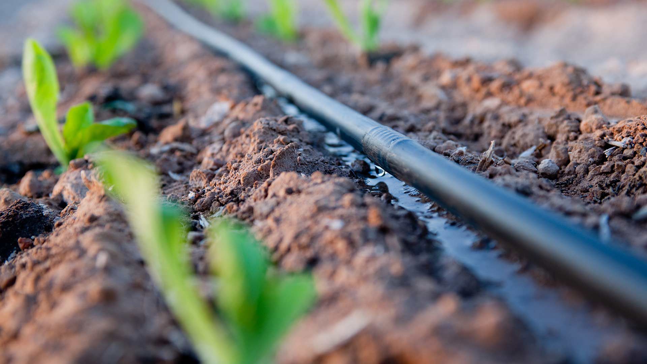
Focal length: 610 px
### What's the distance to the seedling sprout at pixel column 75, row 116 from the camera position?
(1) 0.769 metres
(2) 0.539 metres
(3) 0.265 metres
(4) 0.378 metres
3

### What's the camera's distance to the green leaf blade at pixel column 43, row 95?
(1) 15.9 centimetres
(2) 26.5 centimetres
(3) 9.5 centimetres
2

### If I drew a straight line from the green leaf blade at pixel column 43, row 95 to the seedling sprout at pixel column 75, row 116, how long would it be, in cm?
1.7 centimetres

